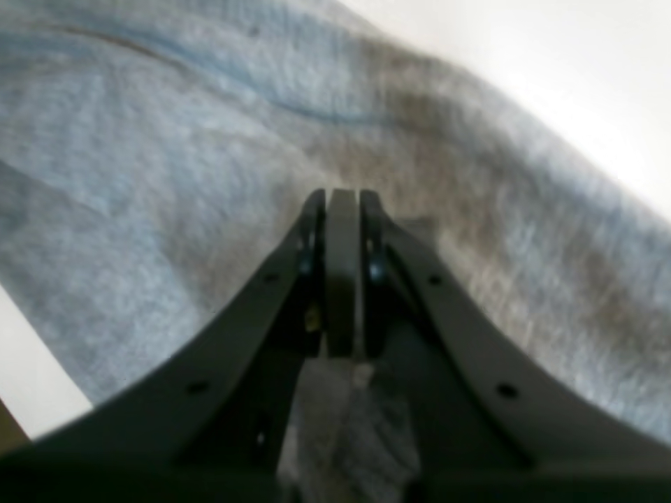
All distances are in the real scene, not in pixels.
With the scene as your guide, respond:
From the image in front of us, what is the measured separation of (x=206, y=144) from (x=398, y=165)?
0.260ft

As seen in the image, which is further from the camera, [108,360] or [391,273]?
[108,360]

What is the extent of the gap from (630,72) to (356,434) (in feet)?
0.47

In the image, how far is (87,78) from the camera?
0.556 feet

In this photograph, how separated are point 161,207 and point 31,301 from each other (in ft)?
0.34

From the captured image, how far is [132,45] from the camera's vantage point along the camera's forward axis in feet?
0.56

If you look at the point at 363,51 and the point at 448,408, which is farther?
the point at 363,51

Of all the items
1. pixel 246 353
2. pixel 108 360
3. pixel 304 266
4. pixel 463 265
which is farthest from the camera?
pixel 108 360

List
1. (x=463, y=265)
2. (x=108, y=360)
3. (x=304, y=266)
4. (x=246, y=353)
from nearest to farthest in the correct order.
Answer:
(x=246, y=353), (x=304, y=266), (x=463, y=265), (x=108, y=360)

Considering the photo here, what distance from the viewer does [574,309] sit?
115mm

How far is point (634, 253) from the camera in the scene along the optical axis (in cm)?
10.9

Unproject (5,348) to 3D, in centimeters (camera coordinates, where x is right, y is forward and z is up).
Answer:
(-18.6, 22.3, -5.5)

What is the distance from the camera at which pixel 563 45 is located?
0.378ft

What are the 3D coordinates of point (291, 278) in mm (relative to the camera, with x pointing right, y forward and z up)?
(-9, 85, -6)

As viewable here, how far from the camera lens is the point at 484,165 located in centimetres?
12.2

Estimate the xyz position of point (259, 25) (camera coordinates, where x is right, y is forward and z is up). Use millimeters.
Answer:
(-29, 147, 86)

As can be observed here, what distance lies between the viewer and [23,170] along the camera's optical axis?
18.6 centimetres

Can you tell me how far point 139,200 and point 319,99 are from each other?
3.53 inches

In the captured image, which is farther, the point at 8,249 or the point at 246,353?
the point at 8,249

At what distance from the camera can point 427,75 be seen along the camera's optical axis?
4.97 inches

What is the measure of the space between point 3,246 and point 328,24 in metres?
0.20

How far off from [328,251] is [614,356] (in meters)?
0.10

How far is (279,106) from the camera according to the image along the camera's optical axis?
0.15 metres
